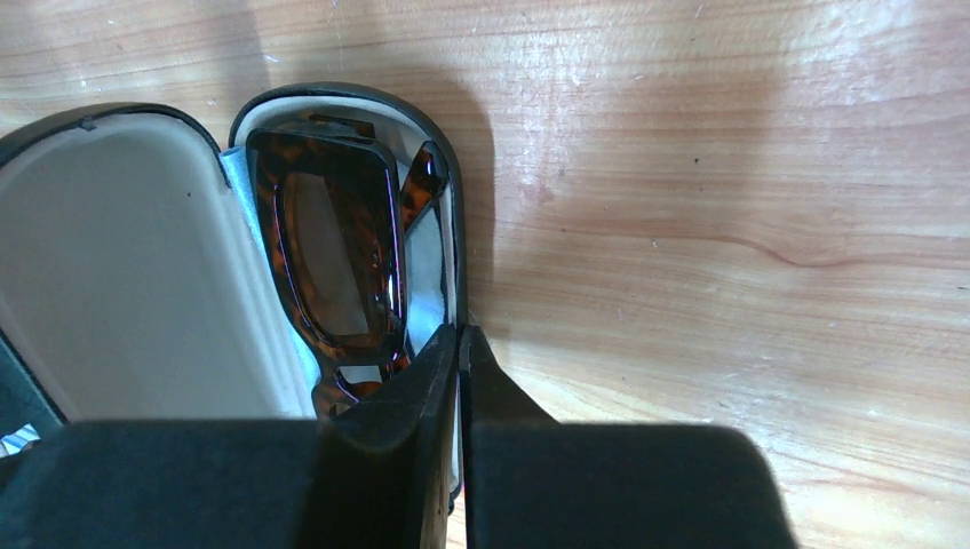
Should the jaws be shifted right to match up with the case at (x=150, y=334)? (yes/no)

no

